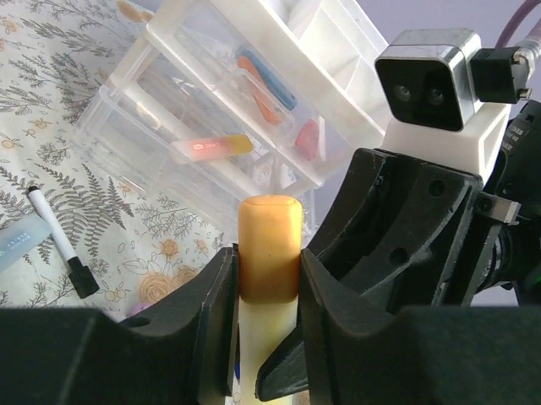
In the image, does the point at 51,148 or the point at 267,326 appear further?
the point at 51,148

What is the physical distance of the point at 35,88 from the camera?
36.8cm

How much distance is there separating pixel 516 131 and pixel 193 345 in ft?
0.702

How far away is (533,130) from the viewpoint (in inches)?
7.67

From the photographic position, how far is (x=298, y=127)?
390 mm

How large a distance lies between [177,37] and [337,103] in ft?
0.512

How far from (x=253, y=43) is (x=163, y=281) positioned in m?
0.239

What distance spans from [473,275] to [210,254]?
31.2cm

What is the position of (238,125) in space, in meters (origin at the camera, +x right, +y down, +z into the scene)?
(-0.031, -0.076, 0.357)

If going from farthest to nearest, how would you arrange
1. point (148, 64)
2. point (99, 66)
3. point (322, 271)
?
point (99, 66) → point (148, 64) → point (322, 271)

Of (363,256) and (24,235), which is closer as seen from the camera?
(363,256)

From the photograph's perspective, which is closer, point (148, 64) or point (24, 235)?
point (24, 235)

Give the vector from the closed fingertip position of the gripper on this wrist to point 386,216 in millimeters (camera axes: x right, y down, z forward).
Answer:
(58, -13, 28)

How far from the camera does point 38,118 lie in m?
0.352

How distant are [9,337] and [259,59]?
31.8 centimetres

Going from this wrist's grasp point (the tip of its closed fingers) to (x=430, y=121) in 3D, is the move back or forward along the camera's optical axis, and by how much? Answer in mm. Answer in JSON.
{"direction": "forward", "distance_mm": 29}

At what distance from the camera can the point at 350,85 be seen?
37.4 centimetres

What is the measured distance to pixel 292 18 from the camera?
1.174ft

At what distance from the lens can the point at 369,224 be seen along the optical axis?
0.586 feet

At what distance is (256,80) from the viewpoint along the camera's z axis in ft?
1.172

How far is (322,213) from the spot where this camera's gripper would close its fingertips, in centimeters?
55.2

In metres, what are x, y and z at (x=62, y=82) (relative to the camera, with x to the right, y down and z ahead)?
(-0.227, -0.132, 0.397)

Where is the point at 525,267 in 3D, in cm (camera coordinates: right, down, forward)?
(15.6, 4.0, 21.9)

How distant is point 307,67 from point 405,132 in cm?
15.3

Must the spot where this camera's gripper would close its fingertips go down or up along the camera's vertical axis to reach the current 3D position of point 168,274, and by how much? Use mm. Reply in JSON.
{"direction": "down", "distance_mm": 54}

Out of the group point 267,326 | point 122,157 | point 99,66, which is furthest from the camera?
point 99,66

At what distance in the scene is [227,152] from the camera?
38.8 centimetres
